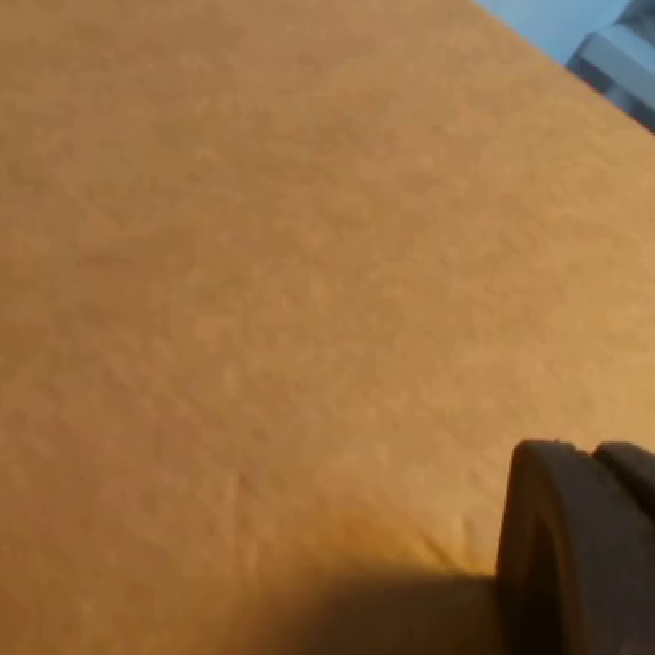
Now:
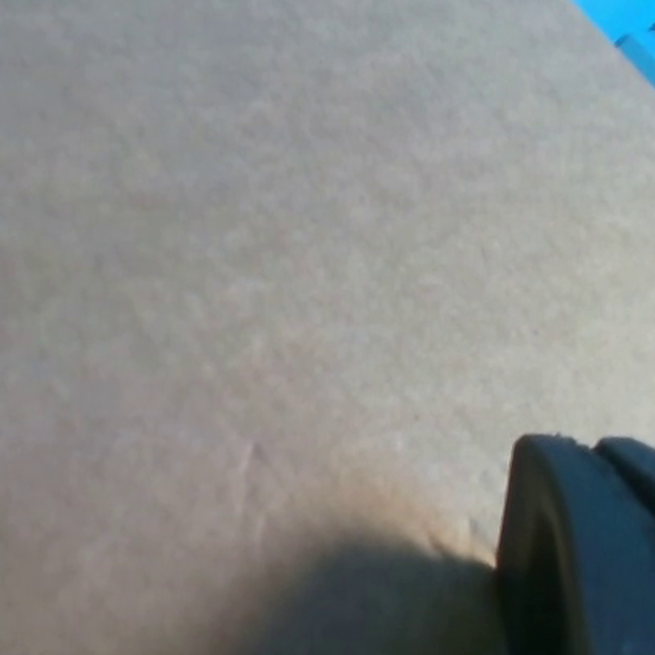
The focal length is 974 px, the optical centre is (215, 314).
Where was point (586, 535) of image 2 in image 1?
on the gripper
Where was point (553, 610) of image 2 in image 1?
on the gripper
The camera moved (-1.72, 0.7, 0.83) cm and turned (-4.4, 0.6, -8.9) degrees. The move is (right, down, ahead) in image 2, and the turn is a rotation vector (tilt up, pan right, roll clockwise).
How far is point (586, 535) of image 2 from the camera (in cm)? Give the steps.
Match in image 1: it moves with the camera, so can't triangulate
Depth by eye ~ 8.8 cm
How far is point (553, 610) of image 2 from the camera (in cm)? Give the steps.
Match in image 1: it moves with the camera, so can't triangulate
Depth by eye ~ 7.9 cm
